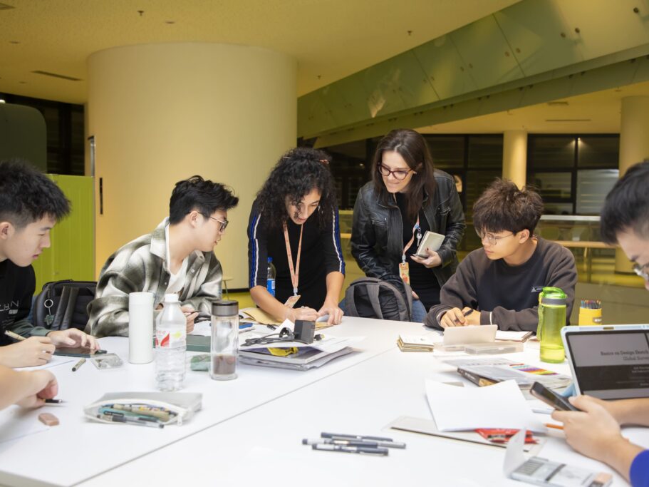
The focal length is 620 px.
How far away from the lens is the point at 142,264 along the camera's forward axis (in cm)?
237

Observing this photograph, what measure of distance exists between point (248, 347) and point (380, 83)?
9022 mm

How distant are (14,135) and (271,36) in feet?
13.0

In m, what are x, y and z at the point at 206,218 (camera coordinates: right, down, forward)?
(-0.47, -0.10, 2.46)

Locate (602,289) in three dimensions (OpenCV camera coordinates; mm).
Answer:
(2516, 419, 5589)

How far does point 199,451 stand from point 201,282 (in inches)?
59.0

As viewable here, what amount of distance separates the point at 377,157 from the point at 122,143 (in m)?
6.25

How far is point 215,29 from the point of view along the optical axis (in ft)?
25.1

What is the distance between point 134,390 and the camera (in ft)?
5.38

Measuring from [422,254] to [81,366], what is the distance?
1774 mm

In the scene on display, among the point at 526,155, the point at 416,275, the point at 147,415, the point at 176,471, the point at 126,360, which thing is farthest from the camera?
the point at 526,155

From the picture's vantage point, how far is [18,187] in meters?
2.14

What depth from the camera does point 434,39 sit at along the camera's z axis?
8712 mm

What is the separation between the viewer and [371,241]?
3328mm

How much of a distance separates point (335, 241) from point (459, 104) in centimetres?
735

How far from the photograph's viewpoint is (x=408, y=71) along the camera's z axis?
957 centimetres

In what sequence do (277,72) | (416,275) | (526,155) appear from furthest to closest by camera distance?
1. (526,155)
2. (277,72)
3. (416,275)

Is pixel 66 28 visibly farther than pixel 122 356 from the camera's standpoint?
Yes

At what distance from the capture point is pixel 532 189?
2718 mm

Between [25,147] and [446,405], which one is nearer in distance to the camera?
[446,405]

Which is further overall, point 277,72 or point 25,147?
point 277,72

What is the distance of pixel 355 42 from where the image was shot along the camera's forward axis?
26.4 feet

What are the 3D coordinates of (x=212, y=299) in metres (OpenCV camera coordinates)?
(-0.48, 0.24, 2.67)
